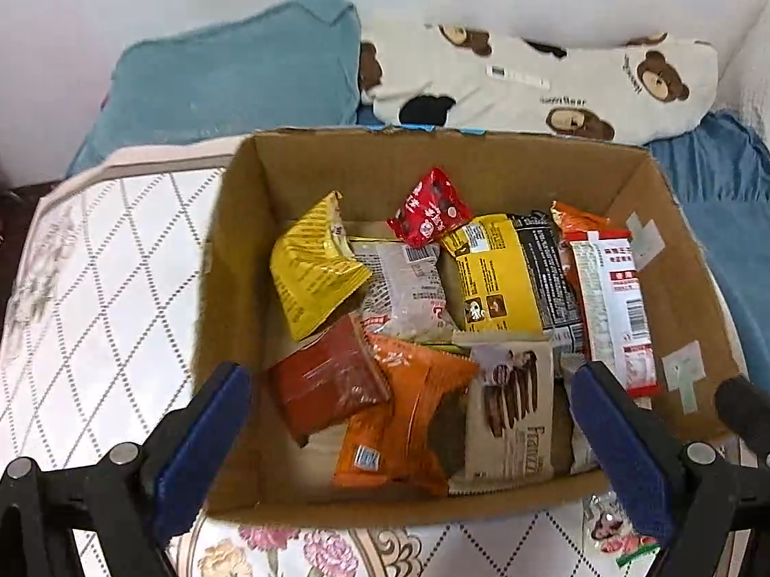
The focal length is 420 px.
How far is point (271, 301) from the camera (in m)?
0.316
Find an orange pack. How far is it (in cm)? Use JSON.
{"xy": [407, 411], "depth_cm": 24.0}
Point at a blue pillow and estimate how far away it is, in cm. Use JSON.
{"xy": [235, 74], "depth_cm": 90.9}
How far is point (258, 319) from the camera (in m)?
0.291
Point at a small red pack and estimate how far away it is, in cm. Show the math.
Pixel: (431, 208)
Opposite edges: (393, 232), (456, 191)
Apparent size = √((456 - 393)² + (232 - 191)²) = 75 px
Physical size ≈ 6.0 cm
Distance = focal length × physical size / apparent size = 420 × 6.0 / 75 = 33.6 cm
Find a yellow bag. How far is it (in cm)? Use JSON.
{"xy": [314, 274], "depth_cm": 27.6}
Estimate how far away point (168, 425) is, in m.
0.076
